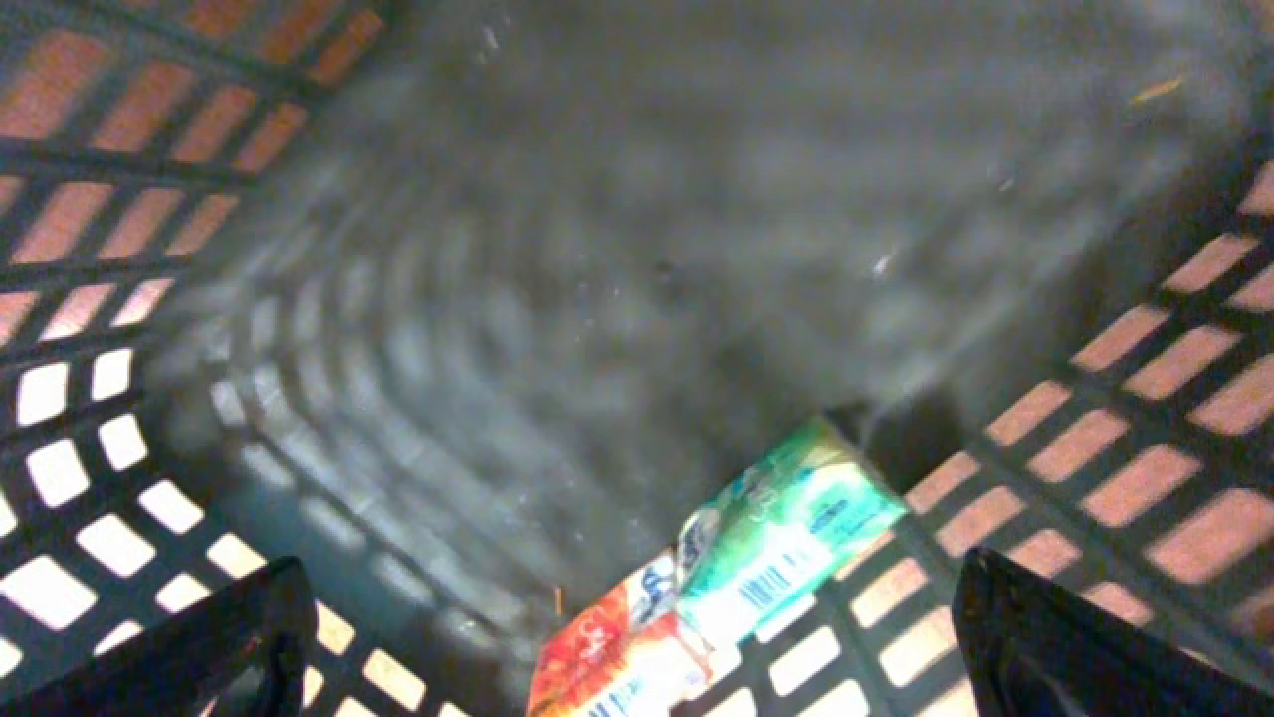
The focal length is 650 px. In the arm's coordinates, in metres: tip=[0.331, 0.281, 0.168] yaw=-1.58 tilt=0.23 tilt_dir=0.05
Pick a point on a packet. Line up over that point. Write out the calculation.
Packet: pixel (807, 508)
Going straight down, the gripper lands at: (641, 360)
Offset right in the image ≈ 0.052 m
Offset up in the image ≈ -0.035 m
Image right, in the arm's axes = (cos(yaw), sin(yaw)) = (cos(-1.58), sin(-1.58)) = (-0.009, -1.000)
Image up, in the arm's axes = (-sin(yaw), cos(yaw)) = (1.000, -0.009)
Move = offset right × image right + offset up × image up = 0.052 × (-0.009, -1.000) + (-0.035) × (1.000, -0.009) = (-0.035, -0.052) m
Goal = tip + move = (0.331, 0.281) + (-0.035, -0.052) = (0.296, 0.229) m
Length of the move = √((-0.035)² + (-0.052)²) = 0.063 m
Lined up to begin with (within 0.02 m)? 0.063 ≥ 0.02, so no
